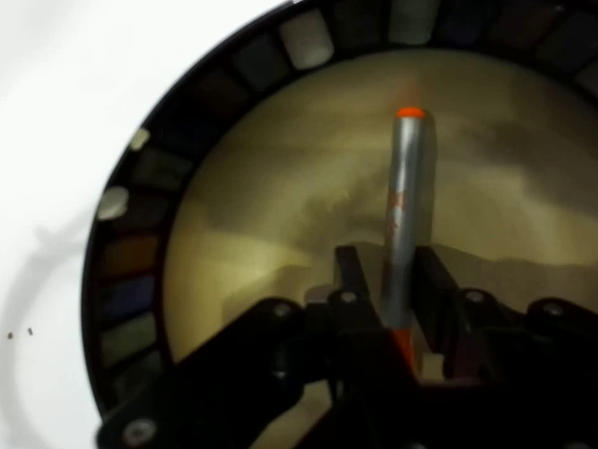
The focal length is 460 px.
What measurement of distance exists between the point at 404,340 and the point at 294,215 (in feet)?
0.20

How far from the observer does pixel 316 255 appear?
0.590ft

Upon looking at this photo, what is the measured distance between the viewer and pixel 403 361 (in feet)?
0.31

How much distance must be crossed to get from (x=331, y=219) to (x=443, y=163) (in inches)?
1.78

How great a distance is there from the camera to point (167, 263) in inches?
6.00

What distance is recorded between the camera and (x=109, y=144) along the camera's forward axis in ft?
0.59

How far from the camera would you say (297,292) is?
18.2 cm

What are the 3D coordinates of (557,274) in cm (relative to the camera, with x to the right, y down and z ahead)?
(9.6, 1.8, 17.2)

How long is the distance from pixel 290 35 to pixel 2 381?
0.20 meters

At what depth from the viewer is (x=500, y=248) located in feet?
0.57

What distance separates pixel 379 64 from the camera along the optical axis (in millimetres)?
140

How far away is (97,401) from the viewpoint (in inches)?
5.33

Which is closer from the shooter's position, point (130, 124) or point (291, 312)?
point (291, 312)

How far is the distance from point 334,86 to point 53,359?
16.9 centimetres

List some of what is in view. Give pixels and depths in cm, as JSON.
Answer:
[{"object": "pen", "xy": [402, 212], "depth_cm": 16.1}]

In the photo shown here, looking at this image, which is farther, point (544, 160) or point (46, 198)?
point (46, 198)

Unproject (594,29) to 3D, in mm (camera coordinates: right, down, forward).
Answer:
(73, -48, 115)

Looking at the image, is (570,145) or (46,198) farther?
(46,198)
